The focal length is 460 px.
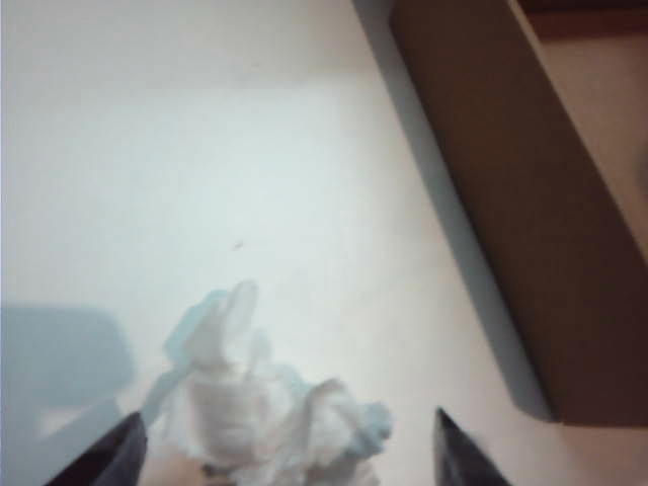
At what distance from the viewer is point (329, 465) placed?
0.11m

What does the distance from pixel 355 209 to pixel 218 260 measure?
0.182 feet

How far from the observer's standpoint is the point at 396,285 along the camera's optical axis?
17.0cm

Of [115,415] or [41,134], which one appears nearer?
[115,415]

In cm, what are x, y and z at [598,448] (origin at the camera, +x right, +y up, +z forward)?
(9.8, -7.5, 16.9)

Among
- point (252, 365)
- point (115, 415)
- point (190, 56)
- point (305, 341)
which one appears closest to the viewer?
point (252, 365)

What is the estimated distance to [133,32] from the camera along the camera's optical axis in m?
0.18

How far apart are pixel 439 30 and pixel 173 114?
10.7 centimetres

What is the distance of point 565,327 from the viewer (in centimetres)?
15.3

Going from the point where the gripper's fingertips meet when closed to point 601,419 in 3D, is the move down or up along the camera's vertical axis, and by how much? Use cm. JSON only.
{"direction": "down", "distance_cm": 1.8}

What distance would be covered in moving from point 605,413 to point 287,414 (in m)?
0.10

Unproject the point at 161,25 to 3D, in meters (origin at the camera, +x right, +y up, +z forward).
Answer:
(-0.067, 0.086, 0.182)

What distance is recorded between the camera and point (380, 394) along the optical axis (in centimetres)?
15.5

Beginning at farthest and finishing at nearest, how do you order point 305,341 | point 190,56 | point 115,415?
point 190,56
point 305,341
point 115,415

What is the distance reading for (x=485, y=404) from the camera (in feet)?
0.54

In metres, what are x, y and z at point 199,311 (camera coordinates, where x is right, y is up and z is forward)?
(-0.043, -0.022, 0.149)

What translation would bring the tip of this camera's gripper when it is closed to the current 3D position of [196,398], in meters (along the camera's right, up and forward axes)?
(-0.024, 0.000, 0.018)

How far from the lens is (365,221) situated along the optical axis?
176 mm

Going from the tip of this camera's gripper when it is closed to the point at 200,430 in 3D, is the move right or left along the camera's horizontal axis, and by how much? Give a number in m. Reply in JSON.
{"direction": "left", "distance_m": 0.023}

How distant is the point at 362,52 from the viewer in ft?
0.67

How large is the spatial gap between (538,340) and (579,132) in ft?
0.25

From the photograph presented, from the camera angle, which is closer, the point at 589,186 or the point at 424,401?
the point at 589,186

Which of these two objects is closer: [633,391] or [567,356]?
[633,391]

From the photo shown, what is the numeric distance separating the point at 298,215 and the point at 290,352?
0.05 m

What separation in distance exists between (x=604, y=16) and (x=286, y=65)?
194 millimetres

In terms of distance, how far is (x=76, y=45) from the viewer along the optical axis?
0.557 ft

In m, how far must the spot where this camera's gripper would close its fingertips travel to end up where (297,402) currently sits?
0.02
